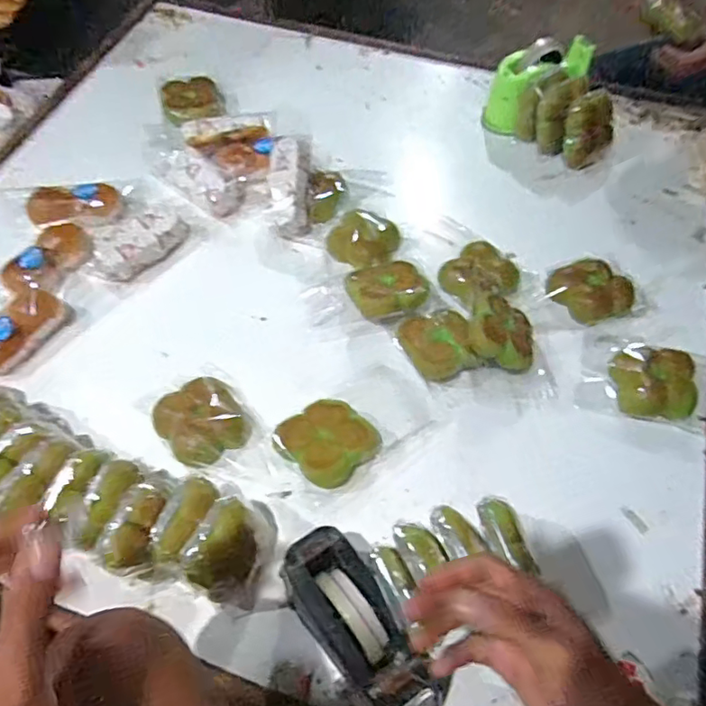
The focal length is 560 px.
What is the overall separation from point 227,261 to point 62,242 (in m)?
0.244

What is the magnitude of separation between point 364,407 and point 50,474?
14.90 inches

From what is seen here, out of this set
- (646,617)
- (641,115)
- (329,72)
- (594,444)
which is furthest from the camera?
(329,72)

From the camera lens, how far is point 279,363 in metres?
0.782

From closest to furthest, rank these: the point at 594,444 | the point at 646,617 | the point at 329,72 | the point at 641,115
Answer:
the point at 646,617 < the point at 594,444 < the point at 641,115 < the point at 329,72

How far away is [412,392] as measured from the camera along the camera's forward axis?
742 millimetres

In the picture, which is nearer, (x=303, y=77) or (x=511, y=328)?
(x=511, y=328)

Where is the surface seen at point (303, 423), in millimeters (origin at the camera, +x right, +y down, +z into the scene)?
(-61, 87, 677)

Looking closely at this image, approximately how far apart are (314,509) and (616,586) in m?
0.350

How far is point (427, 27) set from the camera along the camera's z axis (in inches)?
54.79

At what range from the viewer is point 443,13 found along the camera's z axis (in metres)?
1.328

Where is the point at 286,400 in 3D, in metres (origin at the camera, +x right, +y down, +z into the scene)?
(-0.091, 0.067, 0.760)

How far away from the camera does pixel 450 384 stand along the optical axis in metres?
0.743

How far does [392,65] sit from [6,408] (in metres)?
0.921

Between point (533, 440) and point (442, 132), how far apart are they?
653mm

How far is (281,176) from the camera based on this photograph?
893mm

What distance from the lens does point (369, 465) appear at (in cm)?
68.1

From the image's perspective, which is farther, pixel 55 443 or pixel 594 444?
pixel 594 444

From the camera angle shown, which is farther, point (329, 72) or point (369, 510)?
point (329, 72)

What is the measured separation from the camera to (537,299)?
80.7 centimetres

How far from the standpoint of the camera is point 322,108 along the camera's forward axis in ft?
3.776

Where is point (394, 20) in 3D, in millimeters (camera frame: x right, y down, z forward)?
(97, -780, 1418)

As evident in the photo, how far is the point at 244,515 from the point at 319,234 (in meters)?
0.501
